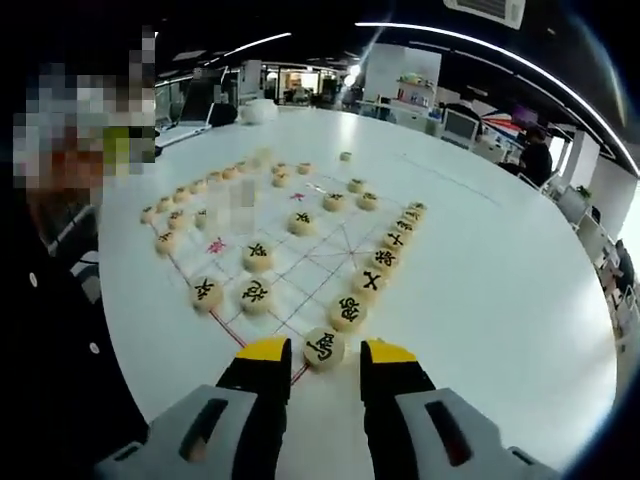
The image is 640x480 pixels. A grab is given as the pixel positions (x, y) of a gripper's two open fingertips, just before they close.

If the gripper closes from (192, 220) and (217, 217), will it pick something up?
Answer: Yes

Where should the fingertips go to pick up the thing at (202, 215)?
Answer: [[190, 220], [219, 217]]

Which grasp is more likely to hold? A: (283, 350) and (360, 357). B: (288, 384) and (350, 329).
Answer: A

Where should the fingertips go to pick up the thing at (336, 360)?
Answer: [[286, 343], [358, 356]]

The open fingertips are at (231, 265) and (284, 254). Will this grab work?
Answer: Yes

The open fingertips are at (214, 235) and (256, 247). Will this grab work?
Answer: No

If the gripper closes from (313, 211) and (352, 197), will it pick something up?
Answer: Yes

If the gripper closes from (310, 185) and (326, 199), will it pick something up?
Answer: No

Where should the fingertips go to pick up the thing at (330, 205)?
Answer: [[314, 201], [353, 206]]

